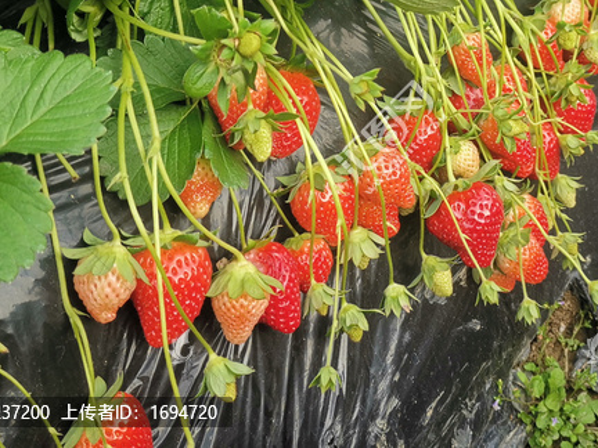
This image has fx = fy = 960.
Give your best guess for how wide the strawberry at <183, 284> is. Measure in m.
0.035
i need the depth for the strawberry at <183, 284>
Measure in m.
0.411
